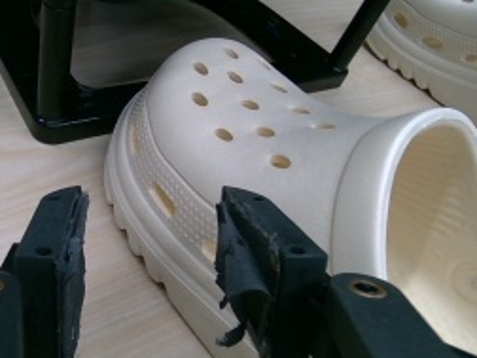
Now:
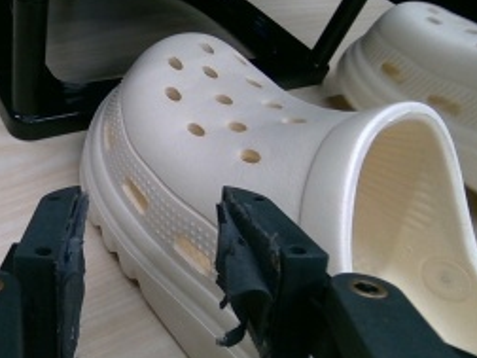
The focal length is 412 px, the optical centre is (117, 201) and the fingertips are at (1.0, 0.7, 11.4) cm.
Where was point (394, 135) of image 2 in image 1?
[426, 141]
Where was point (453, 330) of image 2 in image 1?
out of view
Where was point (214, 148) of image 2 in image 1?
[243, 153]
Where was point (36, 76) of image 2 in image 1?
[62, 81]
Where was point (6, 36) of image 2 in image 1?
[29, 41]
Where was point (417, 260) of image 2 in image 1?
[446, 265]
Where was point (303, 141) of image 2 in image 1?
[334, 146]
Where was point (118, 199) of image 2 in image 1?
[144, 203]
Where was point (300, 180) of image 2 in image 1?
[332, 186]
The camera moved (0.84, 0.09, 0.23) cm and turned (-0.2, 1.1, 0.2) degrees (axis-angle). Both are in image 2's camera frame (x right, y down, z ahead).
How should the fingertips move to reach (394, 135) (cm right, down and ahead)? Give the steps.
Match in image 1: (426, 141)
Lens distortion: small
With the camera's turn undone = (426, 141) rotated by (0.2, -1.1, -0.2) degrees = (414, 139)
Shift in x = 414 - 394 = 20 px
Pixels from centre = 414 - 117 = 297 px
Depth = (focal length * move right - pixels from centre * move ahead) / shift = (412 * 0.84 - 297 * 0.23) / 20 = (346.08 - 68.31) / 20 = 277.77 / 20 = 13.9 cm
Right of the camera = (x - centre x) * depth / focal length = (394 - 117) * 13.9 / 412 = 9.3 cm
Down from the camera = (y - centre y) * depth / focal length = (135 - 201) * 13.9 / 412 = -2.2 cm
From the fingertips = (right, down, depth) - fingertips = (9.3, -2.2, 13.9) - (1.0, 0.7, 11.4) = (8.3, -2.9, 2.5) cm
Would closing now pinch that exact spot? no
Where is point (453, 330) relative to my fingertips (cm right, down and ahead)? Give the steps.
Match in image 1: out of view, so can't triangulate
Estimated depth ≈ 15.7 cm
Right of the camera = (x - centre x) * depth / focal length = (453 - 117) * 15.7 / 412 = 12.8 cm
Down from the camera = (y - centre y) * depth / focal length = (330 - 201) * 15.7 / 412 = 4.9 cm
From the fingertips = (right, down, depth) - fingertips = (12.8, 4.9, 15.7) - (1.0, 0.7, 11.4) = (11.8, 4.2, 4.3) cm
Would closing now pinch that exact spot? no
